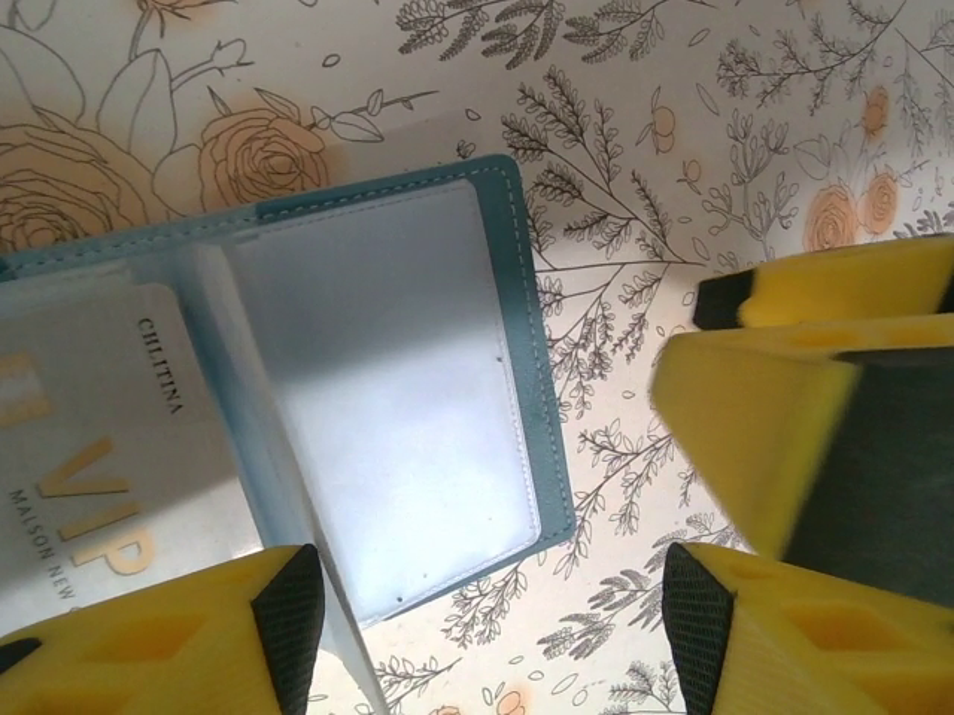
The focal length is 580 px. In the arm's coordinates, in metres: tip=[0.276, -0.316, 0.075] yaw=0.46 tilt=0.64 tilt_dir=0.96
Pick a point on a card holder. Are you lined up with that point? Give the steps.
Card holder: pixel (403, 388)
Where the gripper would land if lowered vertically: (376, 481)
Offset right in the picture ≈ 0.007 m
Offset up in the picture ≈ 0.021 m
Picture right, in the arm's axes = (cos(yaw), sin(yaw)) = (cos(0.46), sin(0.46)) = (0.896, 0.444)
Picture up, in the arm's axes = (-sin(yaw), cos(yaw)) = (-0.444, 0.896)
Move = offset right · picture right + offset up · picture up = 0.007 · (0.896, 0.444) + 0.021 · (-0.444, 0.896) = (-0.003, 0.022) m
New position = tip + move = (0.276, -0.316) + (-0.003, 0.022) = (0.273, -0.294) m
Distance to move = √((-0.003)² + 0.022²) = 0.022 m
Lined up (within 0.02 m)? 0.022 ≥ 0.02, so no
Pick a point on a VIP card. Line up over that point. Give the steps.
VIP card: pixel (90, 492)
Where the gripper would land if lowered vertically: (376, 481)
Offset right in the picture ≈ -0.054 m
Offset up in the picture ≈ 0.010 m
Picture right, in the arm's axes = (cos(yaw), sin(yaw)) = (cos(0.46), sin(0.46)) = (0.896, 0.444)
Picture up, in the arm's axes = (-sin(yaw), cos(yaw)) = (-0.444, 0.896)
Move = offset right · picture right + offset up · picture up = -0.054 · (0.896, 0.444) + 0.010 · (-0.444, 0.896) = (-0.053, -0.015) m
New position = tip + move = (0.276, -0.316) + (-0.053, -0.015) = (0.223, -0.331) m
Distance to move = √((-0.053)² + (-0.015)²) = 0.055 m
Lined up before moving (within 0.02 m)? 0.055 ≥ 0.02, so no
